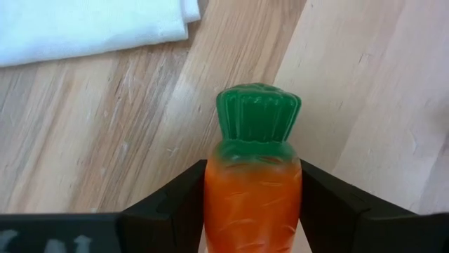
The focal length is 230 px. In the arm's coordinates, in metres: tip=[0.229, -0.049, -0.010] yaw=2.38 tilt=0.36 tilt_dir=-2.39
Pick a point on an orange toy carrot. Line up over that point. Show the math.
Orange toy carrot: at (252, 190)
Spot straight below the gripper: (247, 168)
Offset right in the picture ≈ -0.001 m
Offset up in the picture ≈ -0.002 m
Picture right, in the arm's axes = (cos(yaw), sin(yaw)) = (cos(2.38), sin(2.38)) = (-0.724, 0.690)
Picture up, in the arm's axes = (-sin(yaw), cos(yaw)) = (-0.690, -0.724)
Move = offset right * picture right + offset up * picture up = -0.001 * (-0.724, 0.690) + (-0.002) * (-0.690, -0.724) = (0.002, 0.001) m
Target = tip + move = (0.229, -0.049) + (0.002, 0.001) = (0.231, -0.048) m
Length of the move = sqrt(0.002^2 + 0.001^2) = 0.002 m
Lined up already (within 0.02 m)? 0.002 < 0.02, so yes
